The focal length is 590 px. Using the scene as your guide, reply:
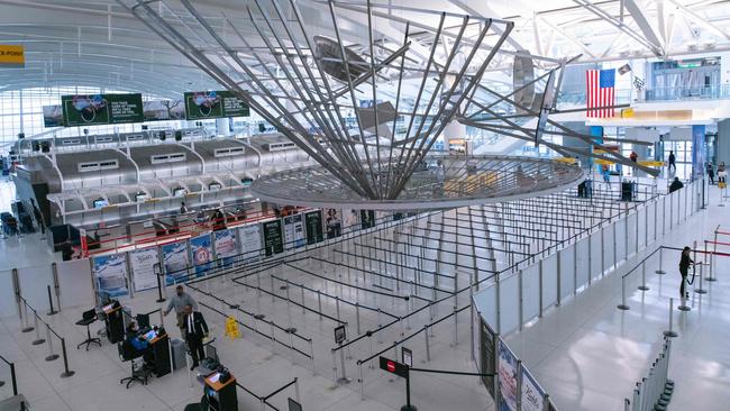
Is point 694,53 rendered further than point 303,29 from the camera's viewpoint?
Yes

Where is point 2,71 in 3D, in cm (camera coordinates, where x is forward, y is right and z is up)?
(5078, -3106, 1151)

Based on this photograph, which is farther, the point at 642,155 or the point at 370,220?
the point at 642,155

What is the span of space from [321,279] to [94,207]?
48.5 feet

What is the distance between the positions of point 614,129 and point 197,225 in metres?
35.4

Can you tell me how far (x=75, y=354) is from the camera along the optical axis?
43.5 feet

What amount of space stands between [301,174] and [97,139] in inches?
1364

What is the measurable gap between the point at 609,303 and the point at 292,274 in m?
9.30

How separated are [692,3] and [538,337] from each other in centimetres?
2081

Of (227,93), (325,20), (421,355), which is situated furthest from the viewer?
(227,93)

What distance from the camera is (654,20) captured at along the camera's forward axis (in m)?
27.5

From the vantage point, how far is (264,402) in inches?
355

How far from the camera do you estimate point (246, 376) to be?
1158 centimetres

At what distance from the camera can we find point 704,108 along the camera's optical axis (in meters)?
32.7

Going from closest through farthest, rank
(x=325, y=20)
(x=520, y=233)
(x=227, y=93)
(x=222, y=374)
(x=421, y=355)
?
(x=222, y=374) → (x=421, y=355) → (x=520, y=233) → (x=325, y=20) → (x=227, y=93)

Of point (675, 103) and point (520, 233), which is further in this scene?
point (675, 103)

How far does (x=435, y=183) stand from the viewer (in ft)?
54.8

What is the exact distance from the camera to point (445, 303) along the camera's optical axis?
1529 centimetres

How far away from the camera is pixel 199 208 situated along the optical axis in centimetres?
3103

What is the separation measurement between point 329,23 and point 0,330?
17920mm

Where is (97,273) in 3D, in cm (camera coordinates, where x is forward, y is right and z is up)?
(1678, -759, -193)

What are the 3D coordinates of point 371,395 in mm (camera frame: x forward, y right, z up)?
(10469, 109, -3365)

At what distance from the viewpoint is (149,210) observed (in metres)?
29.5
